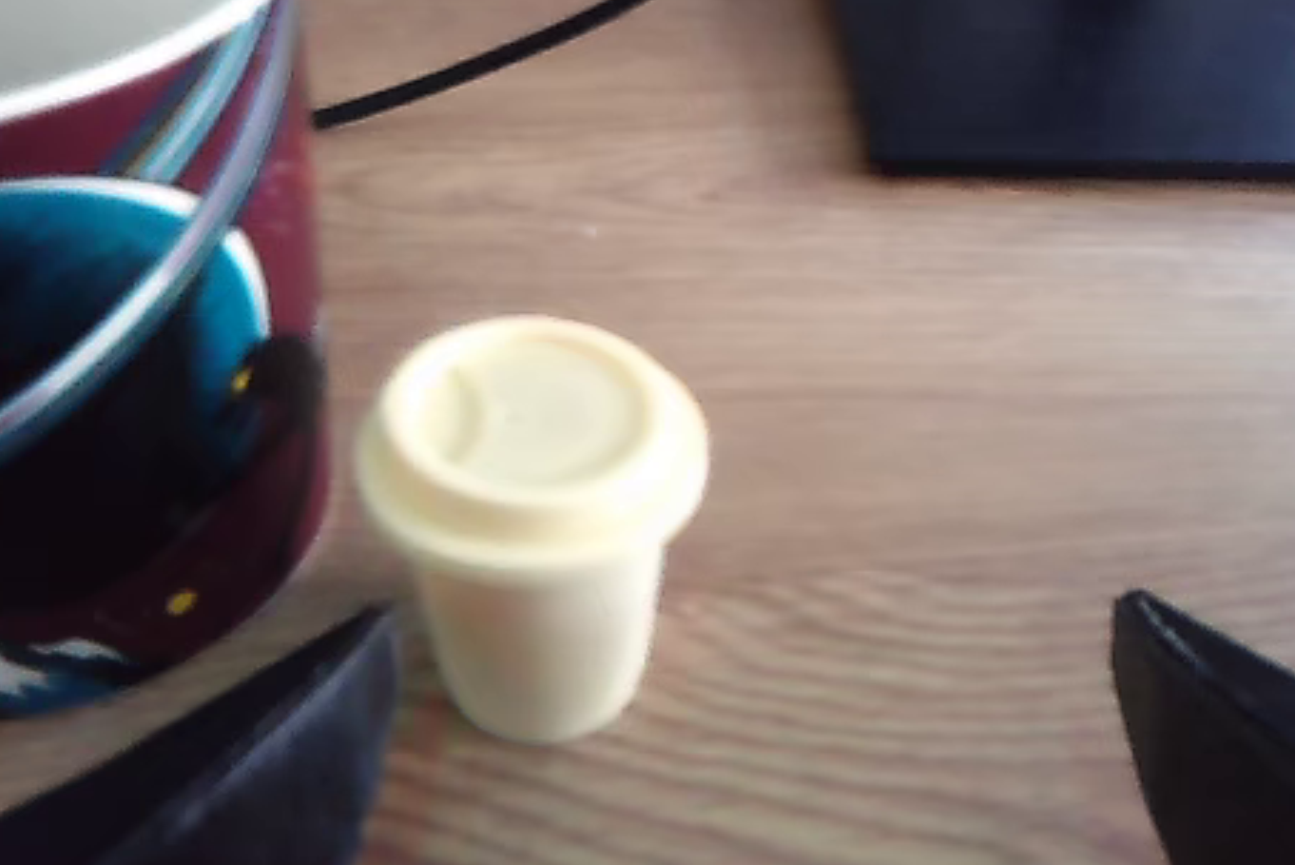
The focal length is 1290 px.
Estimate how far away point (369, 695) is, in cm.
12.3
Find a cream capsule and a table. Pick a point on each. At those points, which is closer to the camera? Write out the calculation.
Cream capsule: at (529, 518), depth ≈ 12.6 cm
Table: at (1031, 429), depth ≈ 20.5 cm
Comparison: 12.6 < 20.5
Closer: cream capsule
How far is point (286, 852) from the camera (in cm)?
10.7
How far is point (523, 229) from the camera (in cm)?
24.5
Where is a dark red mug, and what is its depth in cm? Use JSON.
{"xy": [32, 261], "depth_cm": 11.6}
